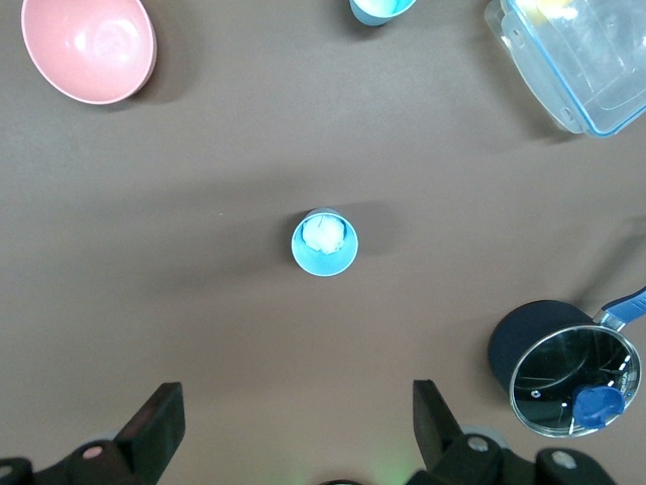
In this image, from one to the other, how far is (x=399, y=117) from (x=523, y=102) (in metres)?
0.155

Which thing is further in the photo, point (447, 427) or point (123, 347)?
point (123, 347)

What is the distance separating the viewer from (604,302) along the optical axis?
567 millimetres

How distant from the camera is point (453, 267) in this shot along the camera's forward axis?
548mm

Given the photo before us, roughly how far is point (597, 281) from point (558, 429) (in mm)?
216

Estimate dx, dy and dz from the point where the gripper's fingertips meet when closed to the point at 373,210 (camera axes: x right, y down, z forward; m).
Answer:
(0.075, -0.104, 0.359)

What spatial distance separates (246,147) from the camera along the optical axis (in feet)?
1.629

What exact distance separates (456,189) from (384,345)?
24.9cm

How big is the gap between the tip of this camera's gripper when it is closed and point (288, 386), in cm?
47.3

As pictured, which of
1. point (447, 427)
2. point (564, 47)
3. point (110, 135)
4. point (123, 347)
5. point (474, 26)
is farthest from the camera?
point (123, 347)

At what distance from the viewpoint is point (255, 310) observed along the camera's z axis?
56.6 centimetres

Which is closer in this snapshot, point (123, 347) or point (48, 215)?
point (48, 215)

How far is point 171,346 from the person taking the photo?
582 millimetres

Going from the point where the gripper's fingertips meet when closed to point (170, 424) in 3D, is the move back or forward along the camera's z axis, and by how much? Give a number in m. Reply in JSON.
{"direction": "back", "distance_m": 0.027}

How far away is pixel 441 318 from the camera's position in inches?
22.54

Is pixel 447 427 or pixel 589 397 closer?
pixel 447 427

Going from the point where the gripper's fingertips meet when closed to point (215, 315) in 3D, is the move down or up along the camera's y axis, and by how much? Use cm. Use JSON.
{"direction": "down", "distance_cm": 4.5}

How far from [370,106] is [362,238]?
17.1 cm

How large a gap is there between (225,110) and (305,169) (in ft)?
0.399

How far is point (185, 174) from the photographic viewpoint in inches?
19.92

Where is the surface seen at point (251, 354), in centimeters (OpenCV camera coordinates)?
(-11.1, 16.6, 58.7)

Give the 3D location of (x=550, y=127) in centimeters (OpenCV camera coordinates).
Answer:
(28.6, -14.7, 49.2)

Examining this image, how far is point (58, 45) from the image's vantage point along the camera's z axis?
1.420 ft

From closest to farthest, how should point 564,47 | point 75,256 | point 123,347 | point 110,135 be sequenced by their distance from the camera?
1. point 564,47
2. point 110,135
3. point 75,256
4. point 123,347

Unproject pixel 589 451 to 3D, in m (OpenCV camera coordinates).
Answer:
(0.443, 0.347, 0.649)

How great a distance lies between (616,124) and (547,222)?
145 mm

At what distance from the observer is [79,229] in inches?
20.74
